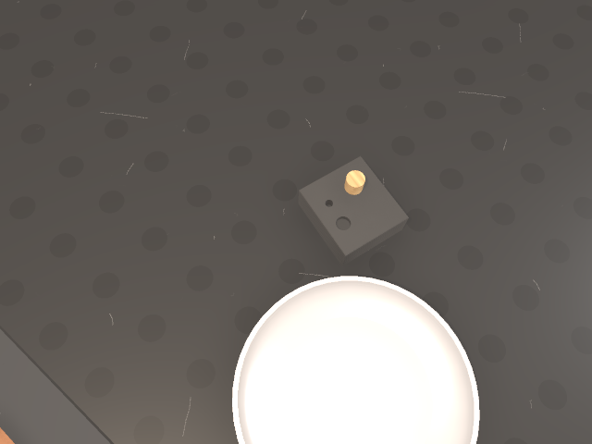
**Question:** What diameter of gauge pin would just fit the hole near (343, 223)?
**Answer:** 12 mm

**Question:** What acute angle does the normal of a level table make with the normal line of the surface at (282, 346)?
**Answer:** 19°

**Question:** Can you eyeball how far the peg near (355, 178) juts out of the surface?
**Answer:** 13 mm

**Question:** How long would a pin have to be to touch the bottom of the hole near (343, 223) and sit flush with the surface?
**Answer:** 5 mm

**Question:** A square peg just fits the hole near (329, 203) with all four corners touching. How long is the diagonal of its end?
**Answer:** 6 mm

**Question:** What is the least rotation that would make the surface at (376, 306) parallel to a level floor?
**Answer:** 26°

